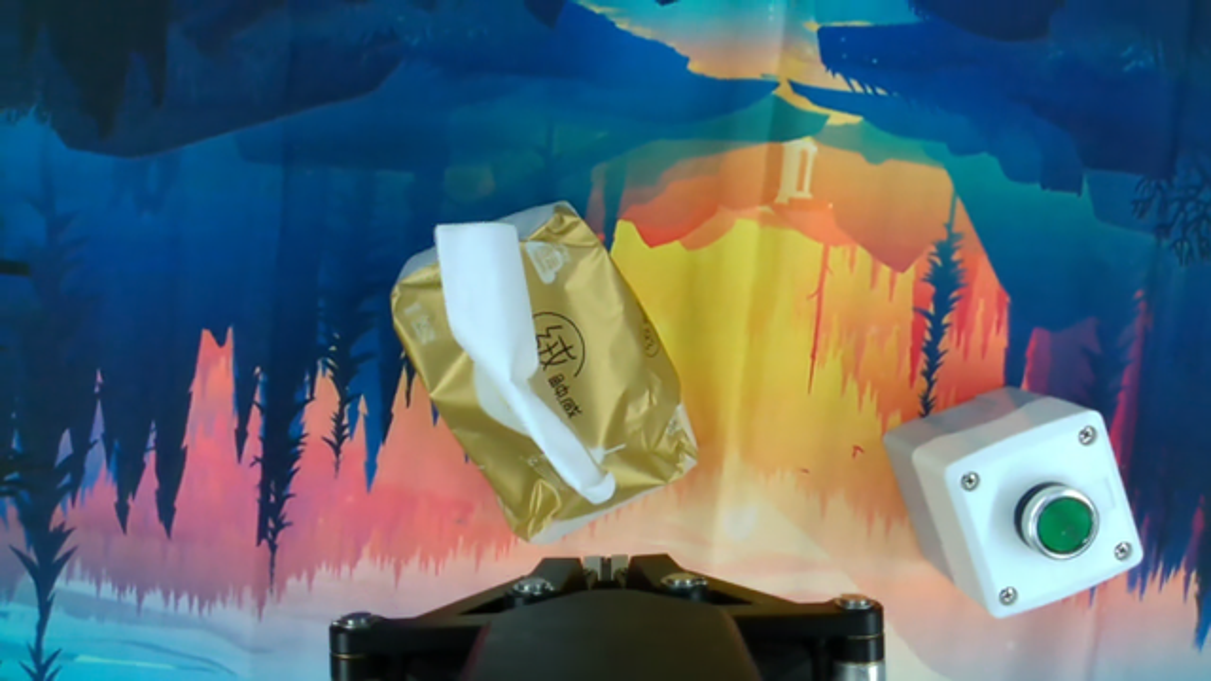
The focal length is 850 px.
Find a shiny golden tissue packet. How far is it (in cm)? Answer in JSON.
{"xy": [608, 381], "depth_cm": 35.4}
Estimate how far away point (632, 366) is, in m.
0.360
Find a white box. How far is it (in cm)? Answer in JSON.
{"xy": [1024, 441], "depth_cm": 34.9}
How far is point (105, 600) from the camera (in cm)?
40.9
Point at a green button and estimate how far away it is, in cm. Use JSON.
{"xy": [1066, 517], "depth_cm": 34.1}
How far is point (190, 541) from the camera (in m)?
0.408
